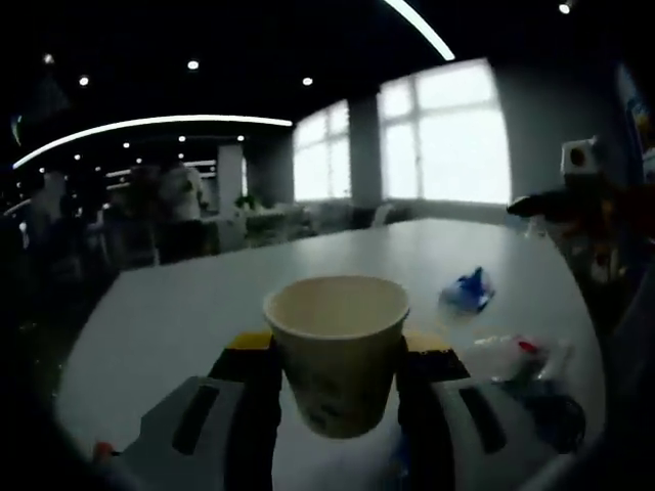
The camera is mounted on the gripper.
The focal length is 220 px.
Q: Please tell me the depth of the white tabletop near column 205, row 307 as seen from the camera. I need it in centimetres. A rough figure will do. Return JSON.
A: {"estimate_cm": 39}
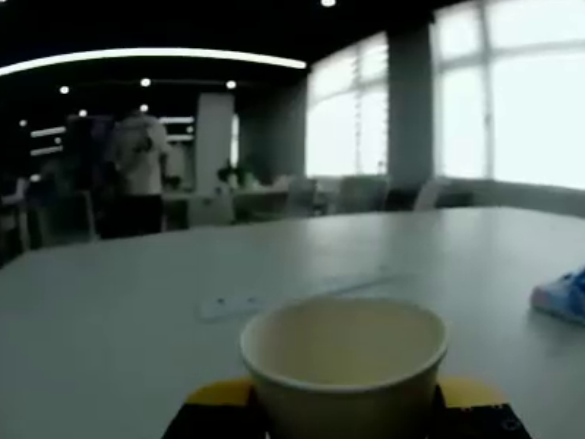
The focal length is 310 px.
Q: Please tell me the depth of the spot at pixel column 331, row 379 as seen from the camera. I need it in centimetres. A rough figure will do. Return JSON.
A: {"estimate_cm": 11}
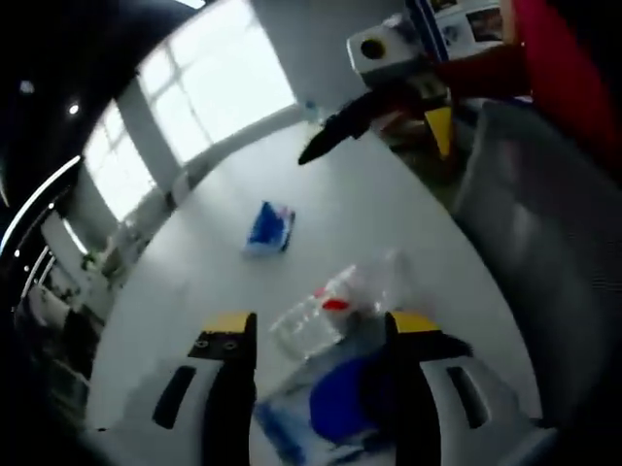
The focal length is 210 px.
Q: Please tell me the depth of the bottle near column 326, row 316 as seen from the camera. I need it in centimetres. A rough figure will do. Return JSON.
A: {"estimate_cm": 19}
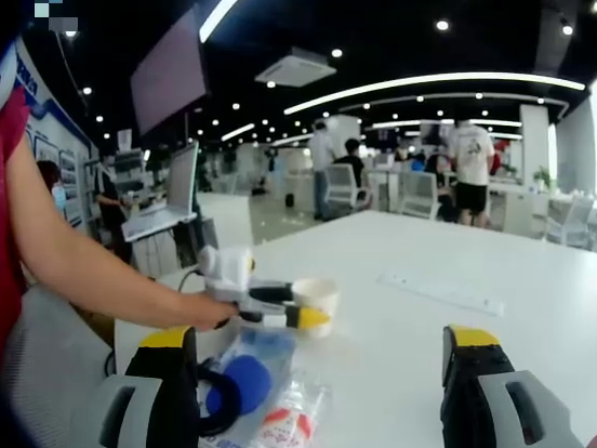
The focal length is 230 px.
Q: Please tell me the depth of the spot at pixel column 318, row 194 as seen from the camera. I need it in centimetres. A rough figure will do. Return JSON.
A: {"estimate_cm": 361}
